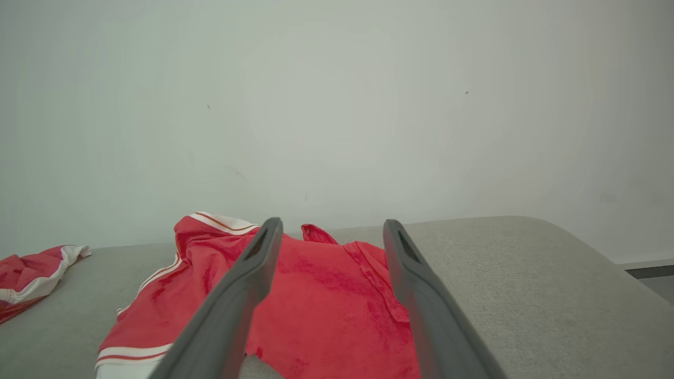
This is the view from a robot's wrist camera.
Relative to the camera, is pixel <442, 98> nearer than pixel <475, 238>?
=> nope
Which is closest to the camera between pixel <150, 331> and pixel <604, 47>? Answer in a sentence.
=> Between pixel <604, 47> and pixel <150, 331>, the nearer to the camera turns out to be pixel <150, 331>.
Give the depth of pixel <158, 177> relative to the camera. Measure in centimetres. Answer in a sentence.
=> In camera coordinates, pixel <158, 177> has a depth of 66.2 cm.
